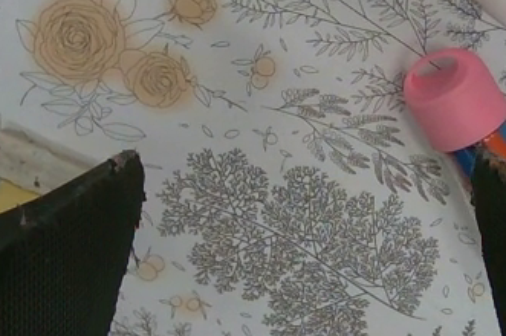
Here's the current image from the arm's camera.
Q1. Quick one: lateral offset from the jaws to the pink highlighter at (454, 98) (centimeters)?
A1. Right: 6.6 centimeters.

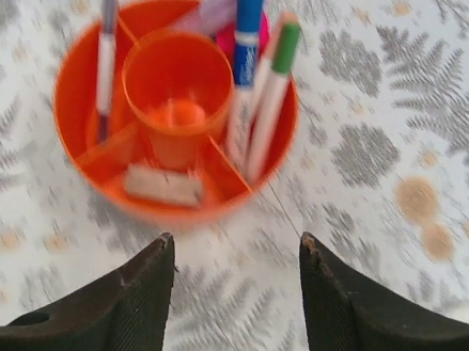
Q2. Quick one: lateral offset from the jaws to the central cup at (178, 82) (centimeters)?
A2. Left: 4.2 centimeters.

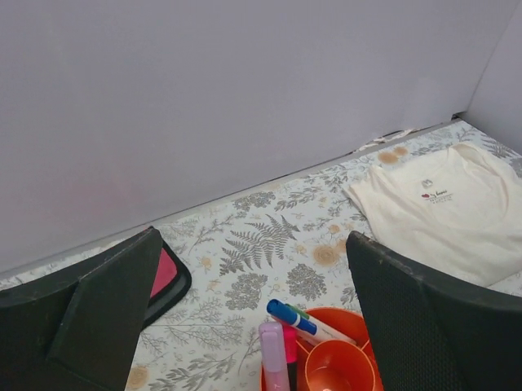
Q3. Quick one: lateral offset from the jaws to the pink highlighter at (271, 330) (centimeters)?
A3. Right: 1.7 centimeters.

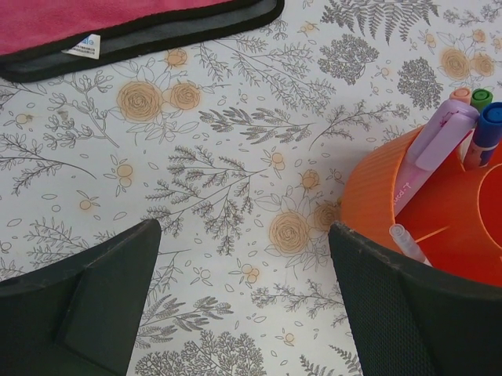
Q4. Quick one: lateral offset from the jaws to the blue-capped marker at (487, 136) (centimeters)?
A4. Right: 14.9 centimeters.

